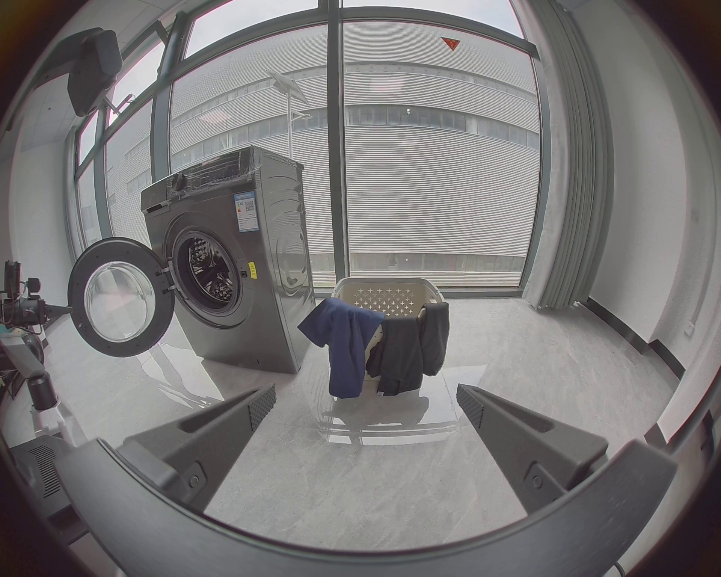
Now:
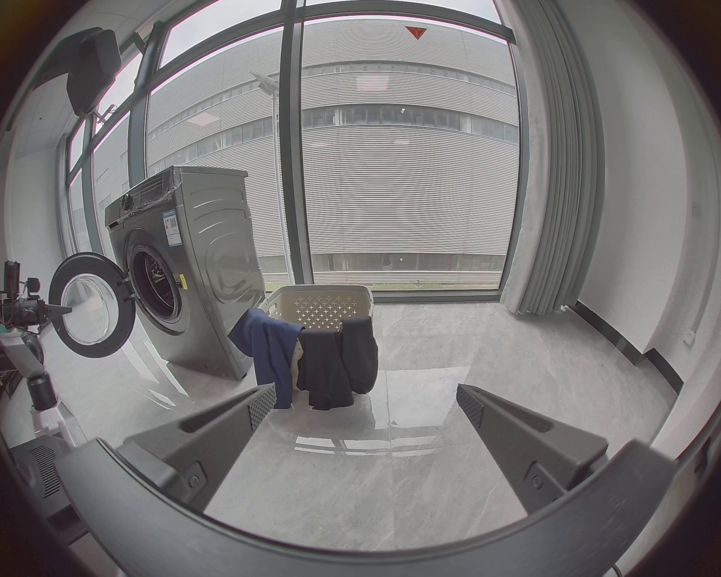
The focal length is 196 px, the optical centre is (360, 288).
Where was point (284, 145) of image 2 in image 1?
[332, 142]
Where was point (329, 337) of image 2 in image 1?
[411, 322]
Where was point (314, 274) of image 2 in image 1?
[351, 270]
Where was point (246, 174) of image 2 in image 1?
[302, 167]
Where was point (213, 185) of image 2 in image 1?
[281, 173]
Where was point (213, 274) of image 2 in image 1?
[281, 264]
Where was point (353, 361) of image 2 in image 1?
[431, 344]
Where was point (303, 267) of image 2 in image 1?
[344, 262]
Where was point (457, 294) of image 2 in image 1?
[483, 290]
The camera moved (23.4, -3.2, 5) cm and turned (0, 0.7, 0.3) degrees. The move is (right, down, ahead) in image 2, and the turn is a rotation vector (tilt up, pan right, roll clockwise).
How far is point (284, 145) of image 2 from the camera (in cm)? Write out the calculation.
Match in image 1: (332, 142)
Lens distortion: too large to triangulate
Depth ≈ 84.7 cm
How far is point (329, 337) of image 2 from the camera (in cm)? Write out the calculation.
Match in image 1: (411, 322)
Lens distortion: small
With the camera's turn undone = (411, 322) rotated by (0, -0.7, -0.3) degrees = (409, 322)
Shift in x = 409 - 329 = 80 px
Pixels from centre = 409 - 360 = 49 px
Depth = (focal length × move right - pixels from centre × move ahead) / shift = (196 × 23.4 - 49 × 5) / 80 = (4586.4 - 245) / 80 = 4341.4 / 80 = 54.3 cm
